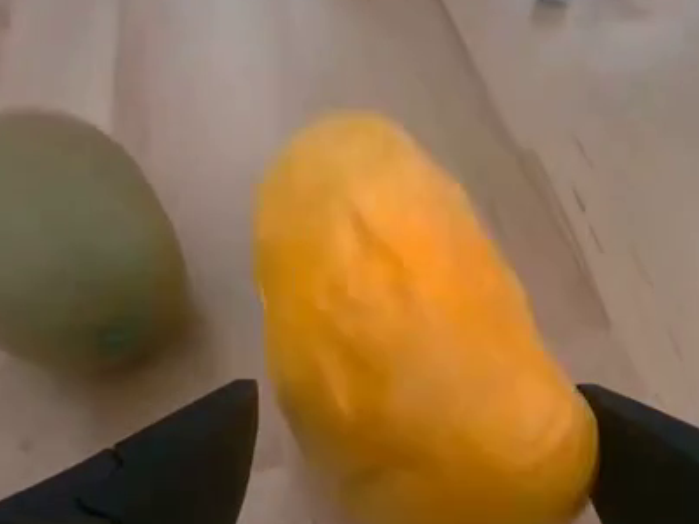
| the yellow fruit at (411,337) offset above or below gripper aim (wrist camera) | 2 cm up |
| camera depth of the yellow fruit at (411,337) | 8 cm |
